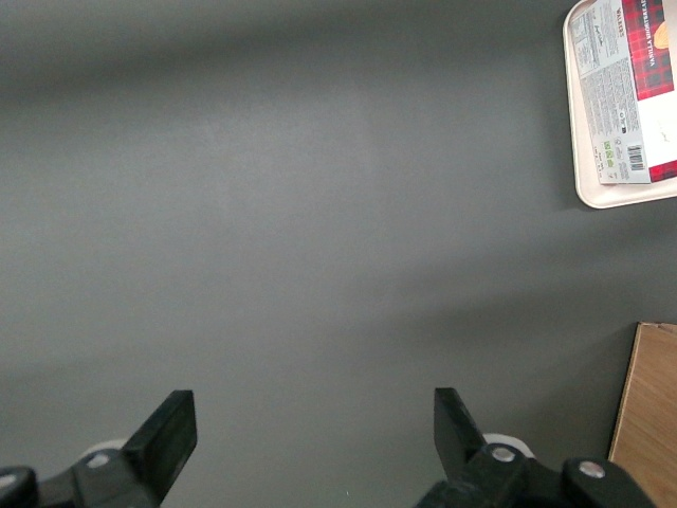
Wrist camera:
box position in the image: (624, 85)
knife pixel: Not in this picture.
